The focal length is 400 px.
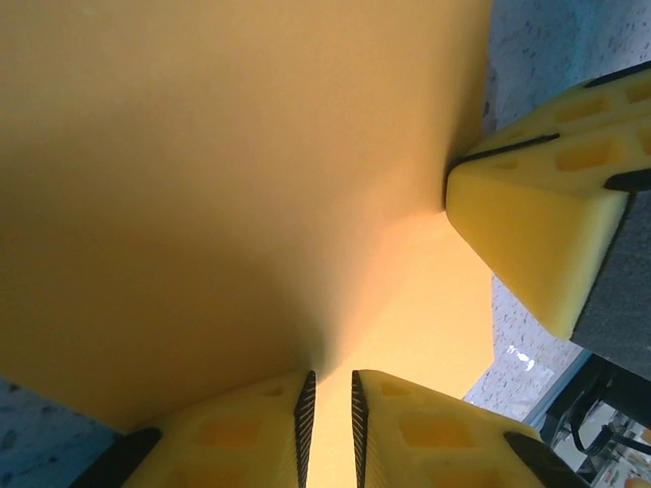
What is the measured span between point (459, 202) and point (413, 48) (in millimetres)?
36

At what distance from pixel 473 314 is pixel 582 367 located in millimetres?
269

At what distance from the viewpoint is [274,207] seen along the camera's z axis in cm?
6.7

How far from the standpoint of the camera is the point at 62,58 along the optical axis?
0.042m

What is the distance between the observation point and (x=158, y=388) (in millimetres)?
66

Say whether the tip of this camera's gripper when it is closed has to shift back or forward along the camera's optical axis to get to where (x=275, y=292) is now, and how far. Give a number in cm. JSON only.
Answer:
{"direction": "back", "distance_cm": 1.8}

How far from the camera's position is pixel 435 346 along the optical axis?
0.427 ft

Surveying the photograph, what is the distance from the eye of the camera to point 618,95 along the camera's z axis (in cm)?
8.2

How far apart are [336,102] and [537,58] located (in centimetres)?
6.6

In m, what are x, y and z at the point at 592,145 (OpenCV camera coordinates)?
(0.050, -0.018, 0.074)

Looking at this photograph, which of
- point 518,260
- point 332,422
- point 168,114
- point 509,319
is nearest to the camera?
point 168,114

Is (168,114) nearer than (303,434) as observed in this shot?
Yes

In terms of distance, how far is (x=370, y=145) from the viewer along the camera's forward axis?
7.5cm

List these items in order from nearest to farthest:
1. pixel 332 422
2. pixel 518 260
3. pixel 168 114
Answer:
1. pixel 168 114
2. pixel 518 260
3. pixel 332 422

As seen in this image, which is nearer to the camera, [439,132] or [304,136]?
[304,136]

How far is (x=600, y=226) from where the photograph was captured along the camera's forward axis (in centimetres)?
6.2

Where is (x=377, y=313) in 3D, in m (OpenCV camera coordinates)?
(0.013, 0.018, 0.100)

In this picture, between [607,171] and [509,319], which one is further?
[509,319]

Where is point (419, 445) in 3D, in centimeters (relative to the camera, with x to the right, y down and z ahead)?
(1.4, 3.1, 6.0)

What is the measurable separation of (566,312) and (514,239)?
0.66 inches

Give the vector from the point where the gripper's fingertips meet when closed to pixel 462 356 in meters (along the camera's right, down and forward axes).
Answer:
(0.050, 0.008, 0.056)

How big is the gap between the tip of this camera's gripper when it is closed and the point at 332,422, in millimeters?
20

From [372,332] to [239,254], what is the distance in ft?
0.163

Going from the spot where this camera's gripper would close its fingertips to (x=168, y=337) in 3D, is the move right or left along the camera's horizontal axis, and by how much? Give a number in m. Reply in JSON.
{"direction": "left", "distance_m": 0.027}

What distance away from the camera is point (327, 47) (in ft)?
0.200

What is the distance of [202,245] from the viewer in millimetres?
61

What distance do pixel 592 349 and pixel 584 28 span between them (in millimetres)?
88
